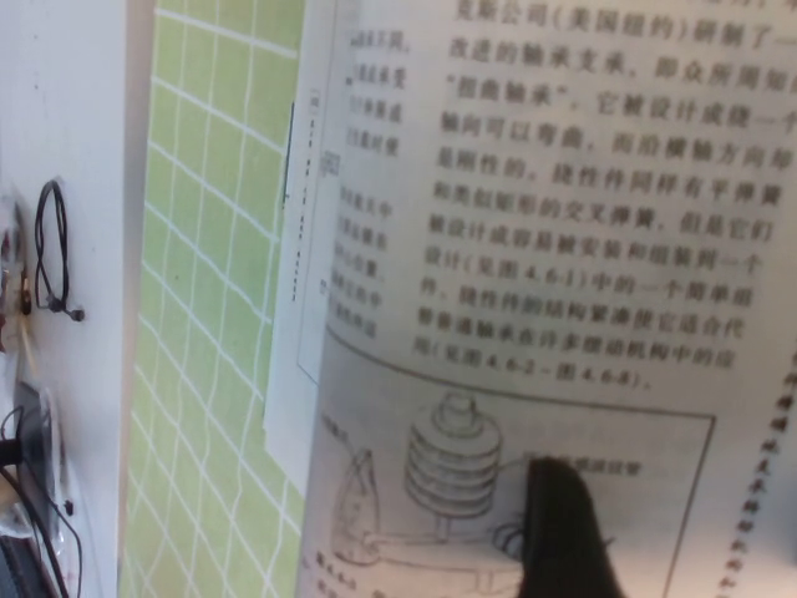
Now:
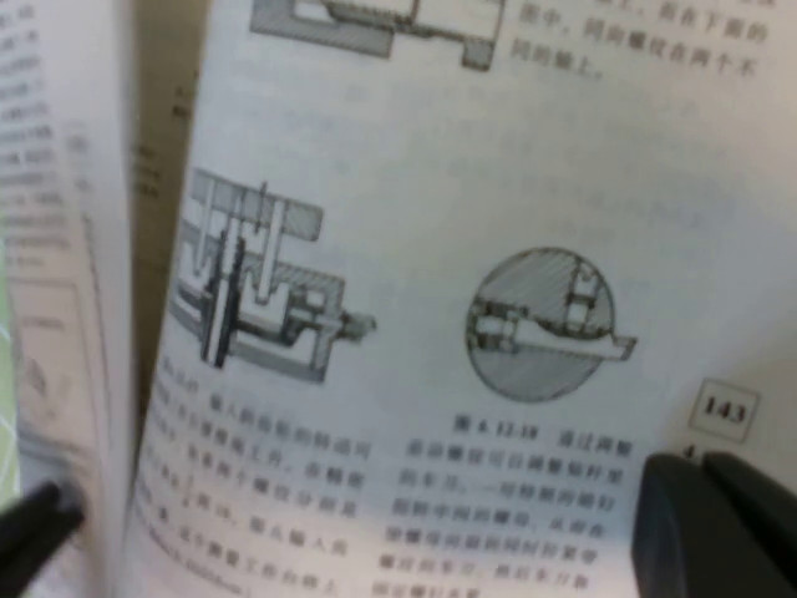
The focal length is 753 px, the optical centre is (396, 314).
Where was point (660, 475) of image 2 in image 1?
on the gripper
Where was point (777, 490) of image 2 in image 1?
on the gripper
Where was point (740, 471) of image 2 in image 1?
on the gripper
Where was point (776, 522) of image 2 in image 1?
on the gripper
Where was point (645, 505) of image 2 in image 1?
on the gripper
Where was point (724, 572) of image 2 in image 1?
on the gripper
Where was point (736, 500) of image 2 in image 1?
on the gripper
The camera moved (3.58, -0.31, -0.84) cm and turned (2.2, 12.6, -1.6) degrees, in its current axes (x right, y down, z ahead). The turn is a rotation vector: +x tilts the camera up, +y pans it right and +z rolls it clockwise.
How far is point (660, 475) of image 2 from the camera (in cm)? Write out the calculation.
Match in image 1: it moves with the camera, so can't triangulate
Depth ≈ 11.0 cm
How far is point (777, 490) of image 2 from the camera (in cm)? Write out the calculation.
Match in image 1: it moves with the camera, so can't triangulate
Depth ≈ 10.4 cm
